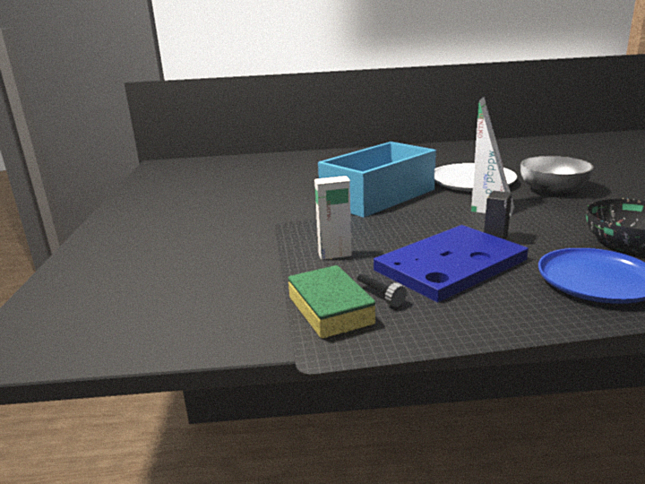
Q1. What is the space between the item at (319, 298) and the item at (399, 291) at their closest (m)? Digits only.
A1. 0.02

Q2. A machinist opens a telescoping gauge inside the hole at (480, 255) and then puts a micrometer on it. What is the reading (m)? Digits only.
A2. 0.03

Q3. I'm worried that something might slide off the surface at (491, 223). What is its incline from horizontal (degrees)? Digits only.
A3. 90

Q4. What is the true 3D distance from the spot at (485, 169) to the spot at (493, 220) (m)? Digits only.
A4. 0.14

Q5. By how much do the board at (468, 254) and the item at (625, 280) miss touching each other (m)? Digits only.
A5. 0.03

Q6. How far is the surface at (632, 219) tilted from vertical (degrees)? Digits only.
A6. 36

